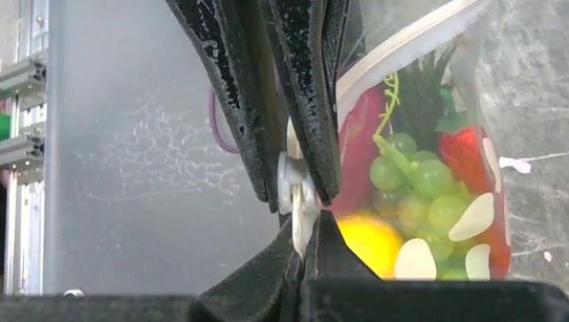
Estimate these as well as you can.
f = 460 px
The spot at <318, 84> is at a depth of 9 cm.
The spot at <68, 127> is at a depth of 69 cm.
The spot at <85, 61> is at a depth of 70 cm.
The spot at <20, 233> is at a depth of 71 cm.
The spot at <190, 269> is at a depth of 54 cm.
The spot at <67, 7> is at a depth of 74 cm.
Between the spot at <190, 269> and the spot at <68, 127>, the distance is 31 cm.
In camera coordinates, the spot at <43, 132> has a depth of 72 cm.
